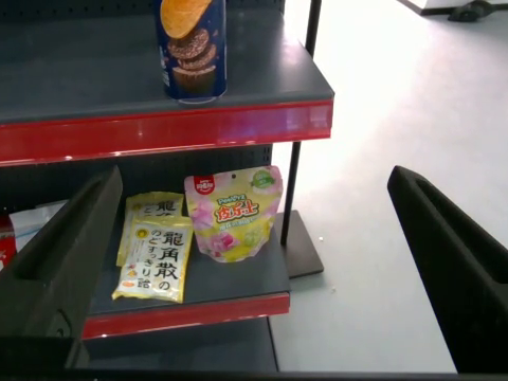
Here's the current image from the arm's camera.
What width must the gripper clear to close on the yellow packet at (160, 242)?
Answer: Maybe 0.120 meters.
